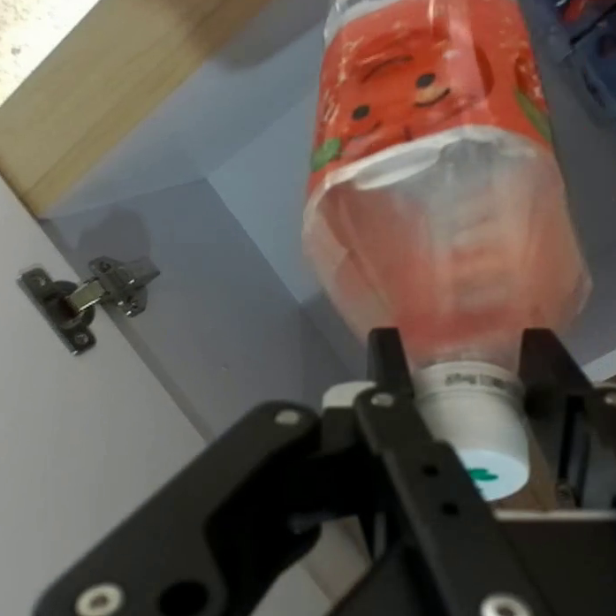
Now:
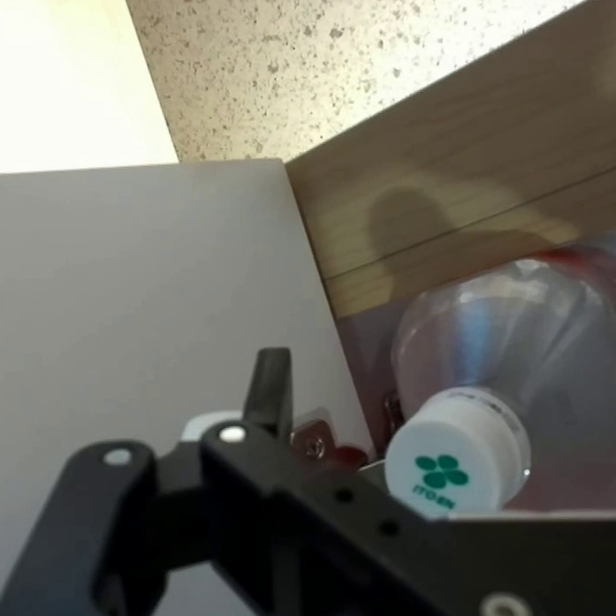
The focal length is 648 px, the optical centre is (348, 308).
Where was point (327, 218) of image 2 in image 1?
[10, 159]
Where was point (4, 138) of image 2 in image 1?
out of view
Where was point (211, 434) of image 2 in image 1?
on the gripper
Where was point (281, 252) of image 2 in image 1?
out of view
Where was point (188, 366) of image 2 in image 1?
out of view
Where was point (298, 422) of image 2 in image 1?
[22, 268]
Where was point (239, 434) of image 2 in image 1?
on the gripper
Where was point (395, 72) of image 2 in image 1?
hidden
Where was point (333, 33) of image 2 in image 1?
[17, 50]
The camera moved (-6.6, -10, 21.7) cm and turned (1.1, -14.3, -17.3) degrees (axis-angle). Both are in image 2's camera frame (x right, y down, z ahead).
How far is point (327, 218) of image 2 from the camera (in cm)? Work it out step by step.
Same point in image 1: (10, 159)
Lens distortion: small
Without the rotation = (10, 159) rotated by (-1.1, 14.3, 17.3) degrees = (245, 121)
Parallax in y = 121 - 218 = -97 px
Pixels from centre = 121 - 308 = -187 px
Depth = (focal length * move down - pixels from centre * move ahead) / parallax = (648 * (-10) - (-187) * 21.7) / (-97) = (-6480 - (-4057.9)) / (-97) = -2422.1 / (-97) = 25.0 cm
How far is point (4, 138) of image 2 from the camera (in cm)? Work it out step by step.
Same point in image 1: out of view, so can't triangulate
Depth: about 54.6 cm
